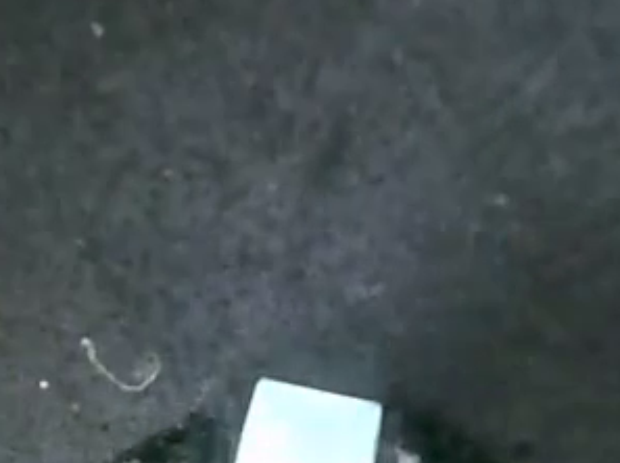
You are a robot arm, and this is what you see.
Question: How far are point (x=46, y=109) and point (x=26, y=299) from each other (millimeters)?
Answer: 29

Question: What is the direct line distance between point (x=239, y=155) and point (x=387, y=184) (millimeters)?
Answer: 15

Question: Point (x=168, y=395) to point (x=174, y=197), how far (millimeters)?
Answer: 34

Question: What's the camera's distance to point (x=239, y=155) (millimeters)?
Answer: 97

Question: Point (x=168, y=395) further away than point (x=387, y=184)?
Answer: yes

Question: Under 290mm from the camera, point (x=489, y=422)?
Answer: yes

